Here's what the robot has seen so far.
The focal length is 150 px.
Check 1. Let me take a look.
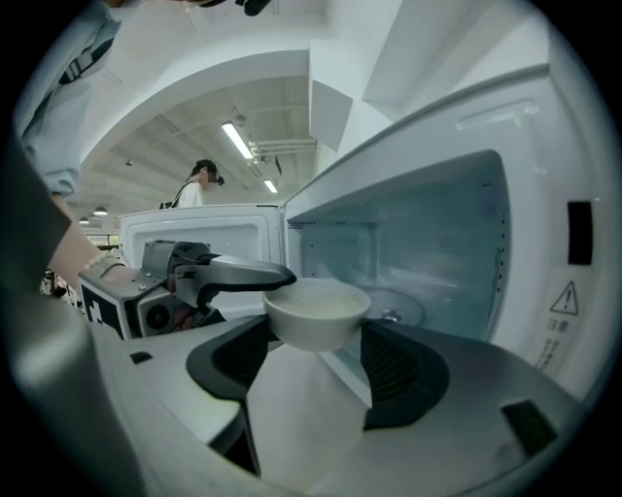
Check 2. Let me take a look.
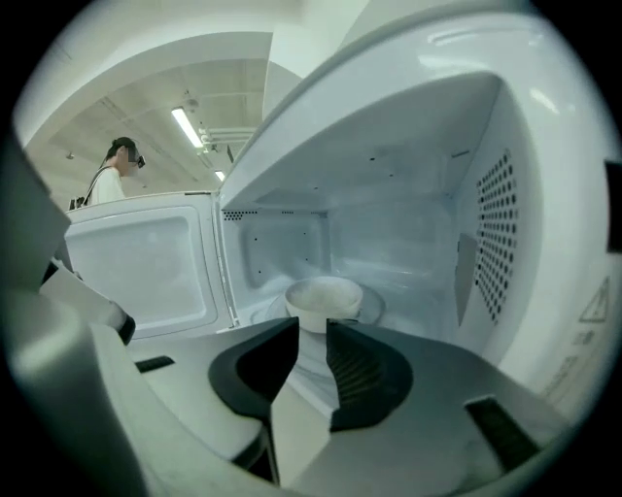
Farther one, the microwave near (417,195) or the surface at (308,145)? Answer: the microwave near (417,195)
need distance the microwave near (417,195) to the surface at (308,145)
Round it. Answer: around 23 cm
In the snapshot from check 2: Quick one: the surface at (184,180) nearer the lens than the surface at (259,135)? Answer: no
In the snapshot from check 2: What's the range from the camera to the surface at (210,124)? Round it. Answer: around 181 cm
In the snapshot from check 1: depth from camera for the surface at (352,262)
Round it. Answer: around 37 cm
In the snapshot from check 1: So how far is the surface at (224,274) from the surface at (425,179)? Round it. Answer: around 16 cm
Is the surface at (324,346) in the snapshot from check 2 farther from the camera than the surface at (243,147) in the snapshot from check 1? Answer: no
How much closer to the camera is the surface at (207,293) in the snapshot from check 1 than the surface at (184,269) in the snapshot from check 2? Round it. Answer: 7 cm
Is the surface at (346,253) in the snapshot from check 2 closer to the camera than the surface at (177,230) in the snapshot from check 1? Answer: no
